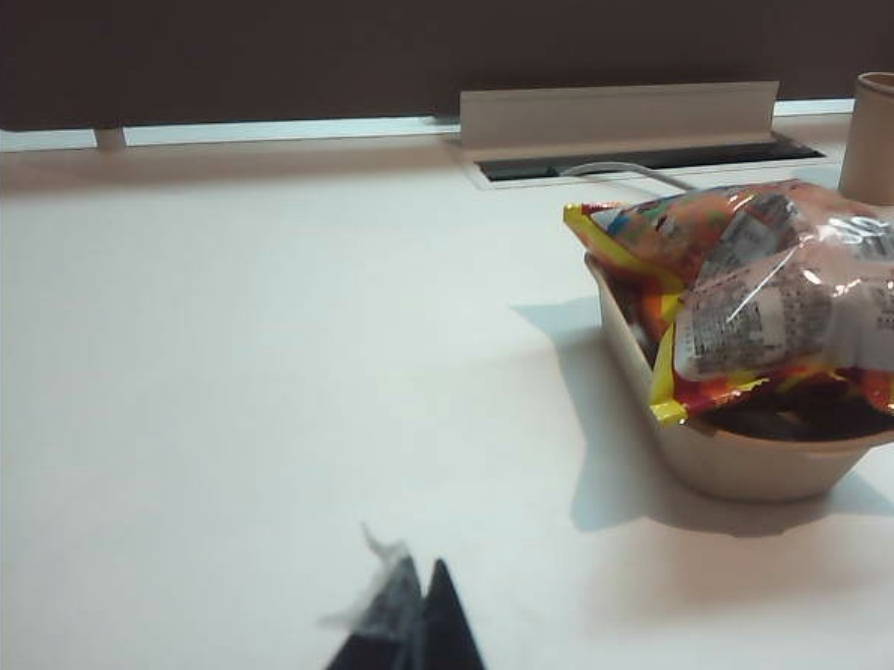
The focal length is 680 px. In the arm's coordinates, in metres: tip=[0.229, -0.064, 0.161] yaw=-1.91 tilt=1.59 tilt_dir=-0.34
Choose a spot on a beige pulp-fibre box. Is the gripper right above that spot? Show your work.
Beige pulp-fibre box: pixel (744, 461)
Where the gripper would land: below the picture
Error right in the picture ≈ 0.112 m
Error up in the picture ≈ 0.148 m
Picture right, in the arm's axes = (cos(yaw), sin(yaw)) = (cos(-1.91), sin(-1.91)) = (-0.333, -0.943)
Picture up, in the arm's axes = (-sin(yaw), cos(yaw)) = (0.943, -0.333)
Move = error right × picture right + error up × picture up = 0.112 × (-0.333, -0.943) + 0.148 × (0.943, -0.333) = (0.102, -0.155) m
New position = tip + move = (0.229, -0.064) + (0.102, -0.155) = (0.331, -0.219) m
Distance to move = √(0.102² + (-0.155)²) = 0.186 m
Lined up (within 0.02 m)? 0.186 ≥ 0.02, so no
